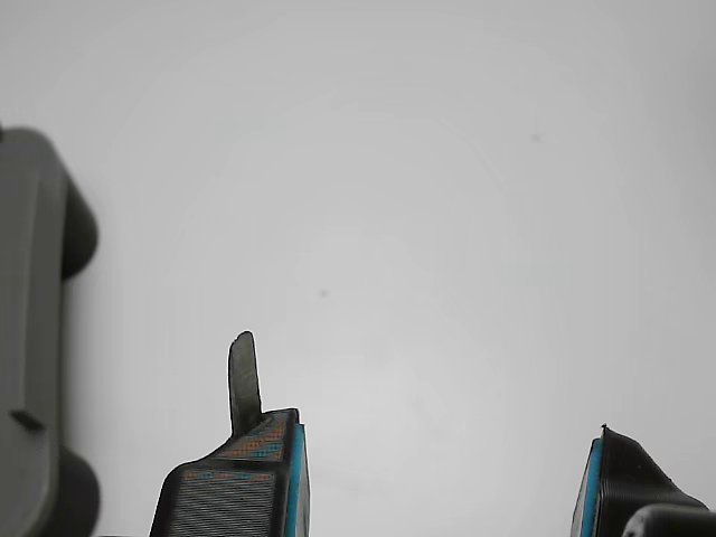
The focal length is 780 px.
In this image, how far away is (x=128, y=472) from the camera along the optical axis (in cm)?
28.1

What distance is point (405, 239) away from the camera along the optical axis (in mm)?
322

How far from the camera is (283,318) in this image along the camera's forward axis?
1.010ft

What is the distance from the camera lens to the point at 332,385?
0.296m

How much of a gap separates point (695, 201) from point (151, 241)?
24.8 cm

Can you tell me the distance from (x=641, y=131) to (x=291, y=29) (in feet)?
0.602

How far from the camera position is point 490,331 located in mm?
304

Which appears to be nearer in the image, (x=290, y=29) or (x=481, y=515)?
(x=481, y=515)

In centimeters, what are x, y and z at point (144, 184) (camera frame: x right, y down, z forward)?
(-10.3, -4.7, 33.7)

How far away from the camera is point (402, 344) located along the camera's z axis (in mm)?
302

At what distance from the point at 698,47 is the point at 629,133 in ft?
0.289

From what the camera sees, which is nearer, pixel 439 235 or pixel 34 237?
pixel 34 237

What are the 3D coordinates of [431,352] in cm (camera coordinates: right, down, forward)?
(2.3, 2.6, 30.1)

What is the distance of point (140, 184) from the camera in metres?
0.337

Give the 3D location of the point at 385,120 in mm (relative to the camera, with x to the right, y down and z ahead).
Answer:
(7, -76, 349)

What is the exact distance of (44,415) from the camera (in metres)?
0.233

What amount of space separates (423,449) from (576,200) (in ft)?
0.425

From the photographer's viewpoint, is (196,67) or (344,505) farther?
(196,67)

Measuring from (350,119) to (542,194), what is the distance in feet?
0.307

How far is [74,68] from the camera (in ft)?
1.216

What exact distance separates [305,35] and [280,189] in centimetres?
9.5
